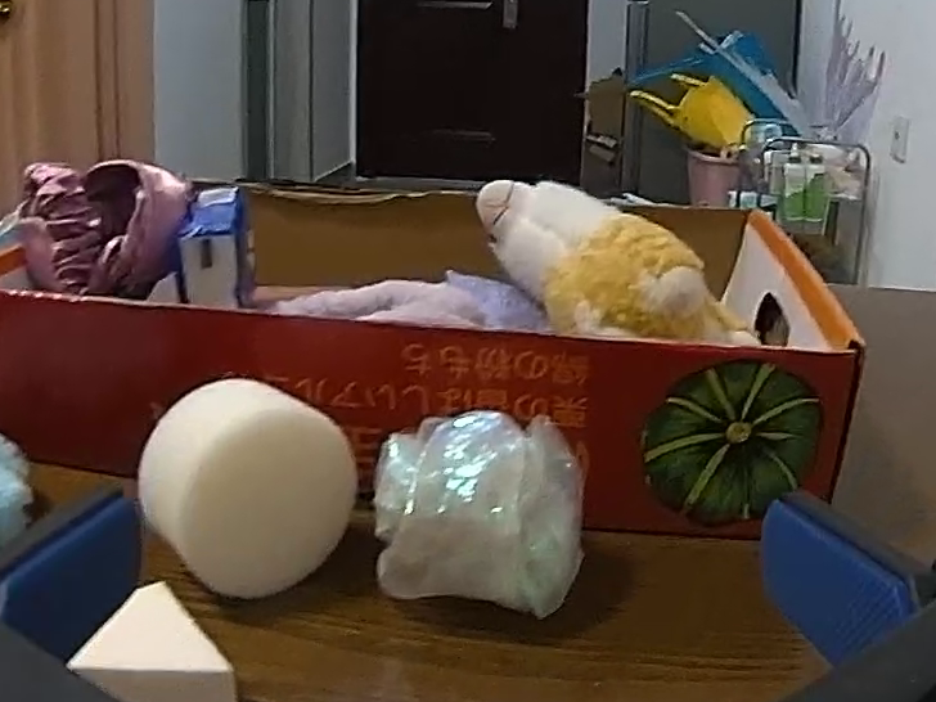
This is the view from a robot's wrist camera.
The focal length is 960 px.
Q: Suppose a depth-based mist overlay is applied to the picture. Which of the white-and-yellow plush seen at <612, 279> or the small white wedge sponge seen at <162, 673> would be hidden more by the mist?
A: the white-and-yellow plush
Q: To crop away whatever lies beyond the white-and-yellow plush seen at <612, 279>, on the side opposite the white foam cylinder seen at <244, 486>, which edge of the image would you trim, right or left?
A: right
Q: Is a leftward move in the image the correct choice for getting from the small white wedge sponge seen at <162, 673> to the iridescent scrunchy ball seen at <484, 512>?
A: no
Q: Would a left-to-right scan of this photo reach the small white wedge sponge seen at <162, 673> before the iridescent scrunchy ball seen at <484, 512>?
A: yes
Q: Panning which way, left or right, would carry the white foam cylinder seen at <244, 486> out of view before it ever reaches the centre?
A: right
